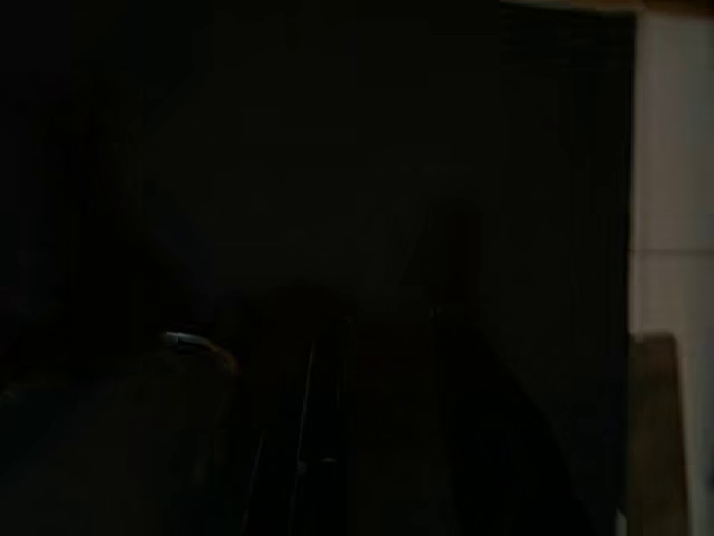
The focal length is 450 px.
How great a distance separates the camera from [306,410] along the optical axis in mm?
73
